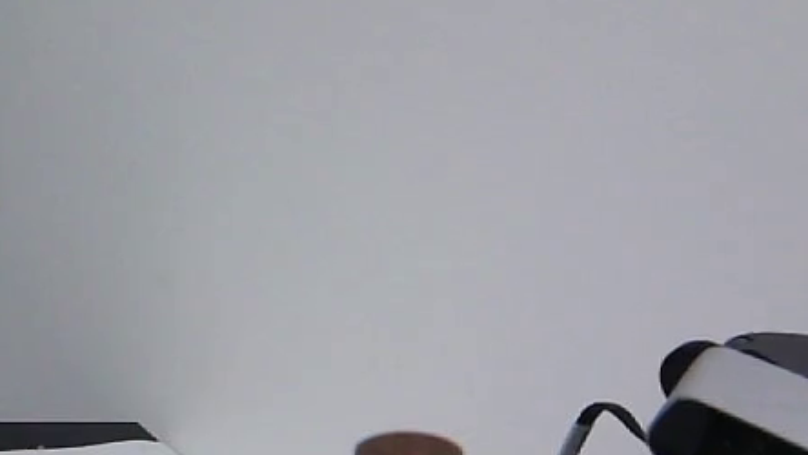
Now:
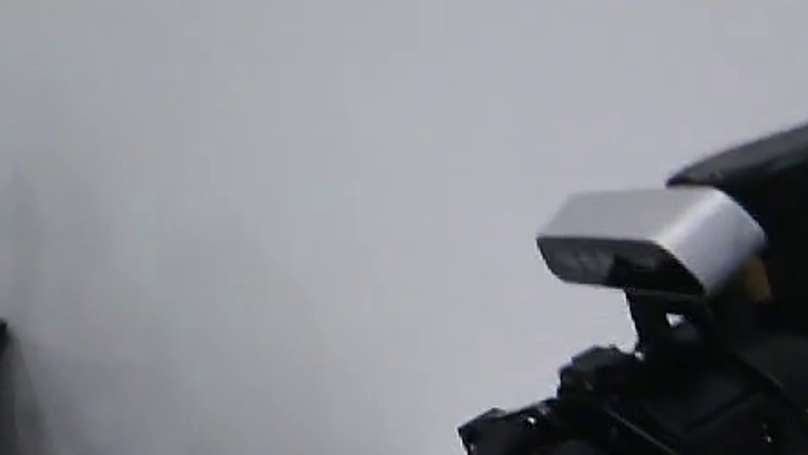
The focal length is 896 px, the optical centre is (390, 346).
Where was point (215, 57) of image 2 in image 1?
out of view
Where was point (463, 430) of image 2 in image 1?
moved
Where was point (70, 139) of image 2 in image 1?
out of view
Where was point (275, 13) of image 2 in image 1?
out of view
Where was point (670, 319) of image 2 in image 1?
moved
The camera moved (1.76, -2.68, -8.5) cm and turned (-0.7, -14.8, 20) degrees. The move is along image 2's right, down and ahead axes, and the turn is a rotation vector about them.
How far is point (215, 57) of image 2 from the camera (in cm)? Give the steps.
Match in image 1: out of view, so can't triangulate
Depth: about 89.4 cm
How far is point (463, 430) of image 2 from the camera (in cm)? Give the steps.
Match in image 1: it moved, so can't triangulate
Depth: about 30.3 cm
